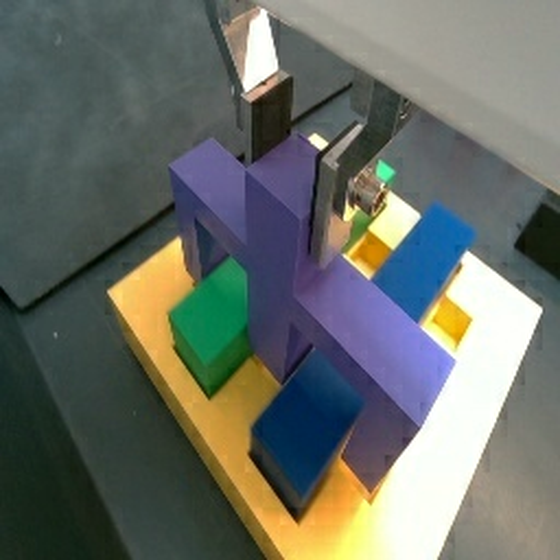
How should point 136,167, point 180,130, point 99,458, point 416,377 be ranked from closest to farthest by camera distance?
1. point 416,377
2. point 99,458
3. point 136,167
4. point 180,130

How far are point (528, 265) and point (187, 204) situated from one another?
354mm

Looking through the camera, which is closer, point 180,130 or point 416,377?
point 416,377

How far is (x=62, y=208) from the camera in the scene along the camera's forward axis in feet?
0.97

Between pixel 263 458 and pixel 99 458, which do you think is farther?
pixel 99 458

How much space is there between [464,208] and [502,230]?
42 millimetres

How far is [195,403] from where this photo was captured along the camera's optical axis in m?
0.20

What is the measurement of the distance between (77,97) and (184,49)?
115 millimetres

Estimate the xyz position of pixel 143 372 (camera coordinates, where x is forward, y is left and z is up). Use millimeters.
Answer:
(269, 102, -53)

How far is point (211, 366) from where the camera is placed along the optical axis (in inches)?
7.49

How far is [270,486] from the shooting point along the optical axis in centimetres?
18.5

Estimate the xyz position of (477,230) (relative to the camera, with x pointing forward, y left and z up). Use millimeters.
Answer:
(376, -226, 43)

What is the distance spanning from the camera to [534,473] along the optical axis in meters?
0.25

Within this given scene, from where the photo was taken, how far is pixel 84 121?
30.5 centimetres

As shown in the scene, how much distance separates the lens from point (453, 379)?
0.728 ft

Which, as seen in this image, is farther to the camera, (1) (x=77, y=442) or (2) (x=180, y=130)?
(2) (x=180, y=130)

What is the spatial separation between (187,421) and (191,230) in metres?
0.09

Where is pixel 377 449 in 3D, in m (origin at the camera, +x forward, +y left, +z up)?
(0.154, -0.047, -0.057)

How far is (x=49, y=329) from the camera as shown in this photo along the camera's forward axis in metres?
0.28

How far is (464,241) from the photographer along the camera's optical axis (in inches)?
9.66

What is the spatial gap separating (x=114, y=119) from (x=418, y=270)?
0.28 metres

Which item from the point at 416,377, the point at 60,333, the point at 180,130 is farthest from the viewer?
the point at 180,130

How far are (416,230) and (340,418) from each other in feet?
0.43
